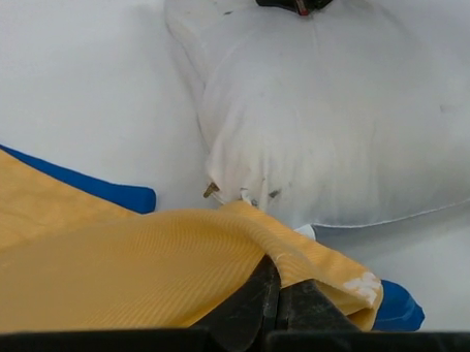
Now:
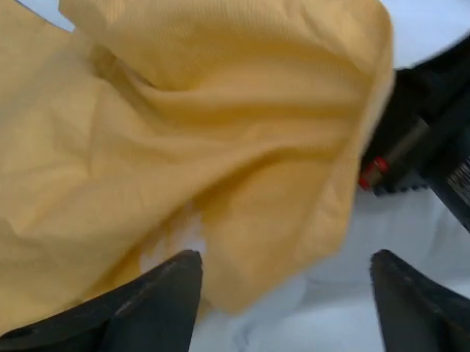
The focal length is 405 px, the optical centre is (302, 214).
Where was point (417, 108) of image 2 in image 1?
moved
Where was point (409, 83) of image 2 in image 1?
moved
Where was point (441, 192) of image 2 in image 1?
moved
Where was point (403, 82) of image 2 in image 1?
moved
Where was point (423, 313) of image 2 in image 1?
on the gripper
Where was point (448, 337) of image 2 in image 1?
on the gripper
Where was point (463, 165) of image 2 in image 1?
moved
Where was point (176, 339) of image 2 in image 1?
on the gripper
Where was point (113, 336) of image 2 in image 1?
on the gripper
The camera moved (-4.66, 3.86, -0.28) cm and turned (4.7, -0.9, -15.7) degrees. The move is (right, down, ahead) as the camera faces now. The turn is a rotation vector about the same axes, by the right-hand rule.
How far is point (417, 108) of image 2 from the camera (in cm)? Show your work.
Same point in image 1: it moved, so can't triangulate
Depth by eye ~ 21.7 cm
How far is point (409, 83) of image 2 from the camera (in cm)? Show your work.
Same point in image 1: it moved, so can't triangulate
Depth by eye ~ 22.2 cm
